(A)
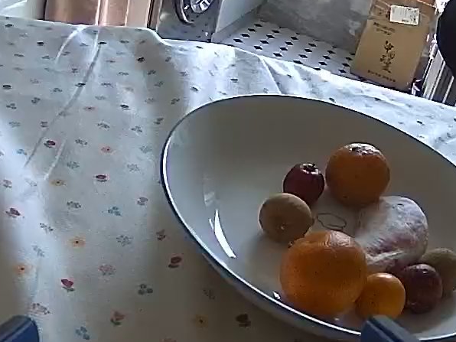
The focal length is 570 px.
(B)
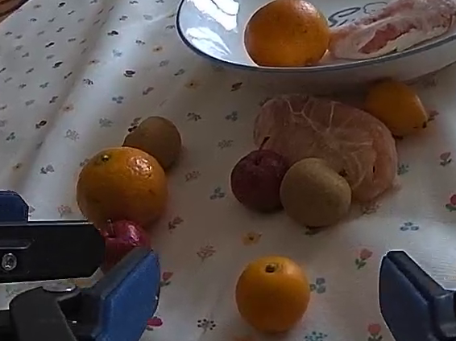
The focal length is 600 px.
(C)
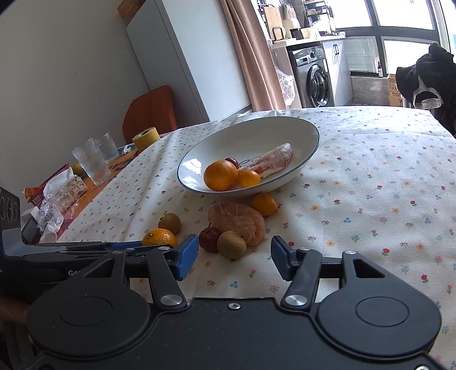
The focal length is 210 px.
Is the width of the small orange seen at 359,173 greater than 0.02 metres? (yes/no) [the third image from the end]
Yes.
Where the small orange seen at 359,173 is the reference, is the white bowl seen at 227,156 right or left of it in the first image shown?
Left.
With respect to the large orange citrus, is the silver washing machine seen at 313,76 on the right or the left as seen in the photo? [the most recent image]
Right.
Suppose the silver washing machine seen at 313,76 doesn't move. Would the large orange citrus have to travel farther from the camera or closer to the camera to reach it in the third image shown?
Farther.
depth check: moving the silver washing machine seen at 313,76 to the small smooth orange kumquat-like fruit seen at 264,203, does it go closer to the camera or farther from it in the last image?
Closer.
